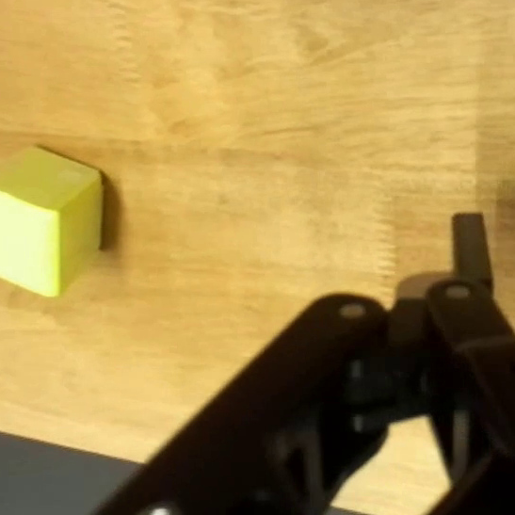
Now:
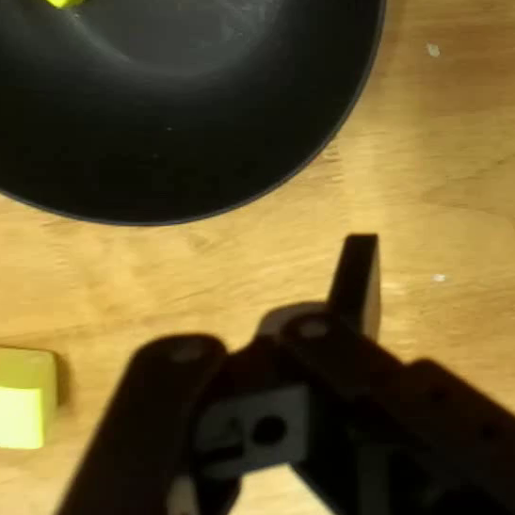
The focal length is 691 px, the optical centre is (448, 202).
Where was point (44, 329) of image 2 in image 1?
[94, 136]
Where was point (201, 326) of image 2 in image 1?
[298, 182]
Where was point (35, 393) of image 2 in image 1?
[52, 216]
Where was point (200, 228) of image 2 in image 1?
[319, 17]
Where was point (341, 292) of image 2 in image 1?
on the gripper
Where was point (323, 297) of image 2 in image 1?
[487, 180]
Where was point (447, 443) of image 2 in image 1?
on the gripper
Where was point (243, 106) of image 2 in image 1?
out of view
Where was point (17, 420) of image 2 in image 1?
[26, 249]
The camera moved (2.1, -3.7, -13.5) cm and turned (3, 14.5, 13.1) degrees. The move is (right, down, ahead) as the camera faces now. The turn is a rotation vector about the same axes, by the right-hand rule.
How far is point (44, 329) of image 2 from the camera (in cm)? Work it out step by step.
In image 1: (94, 136)
Lens distortion: small
Corrected for the turn = (94, 136) rotated by (-3, -14.5, -13.1) degrees = (-167, 283)
Disparity in x = -167 − 44 = -211 px
Pixels from centre = -167 − 448 = -615 px
Depth = (focal length × move right − pixels from centre × move ahead) ÷ disparity = (691 × 2.1 − (-615) × (-13.5)) ÷ (-211) = (1451.1 − 8302.5) ÷ (-211) = -6851.4 ÷ (-211) = 32.5 cm
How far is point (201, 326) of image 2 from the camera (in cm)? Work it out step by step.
In image 1: (298, 182)
Lens distortion: small
Corrected for the turn = (298, 182) rotated by (-3, -14.5, -13.1) degrees = (105, 277)
Disparity in x = 105 − 201 = -96 px
Pixels from centre = 105 − 448 = -343 px
Depth = (focal length × move right − pixels from centre × move ahead) ÷ disparity = (691 × 2.1 − (-343) × (-13.5)) ÷ (-96) = (1451.1 − 4630.5) ÷ (-96) = -3179.4 ÷ (-96) = 33.1 cm
